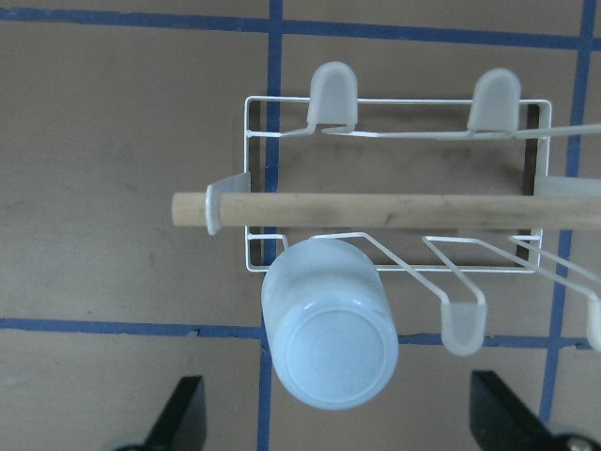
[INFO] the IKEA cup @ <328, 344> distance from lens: 19.1 cm
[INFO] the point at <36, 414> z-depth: 36.2 cm
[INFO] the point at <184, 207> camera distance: 16.6 cm
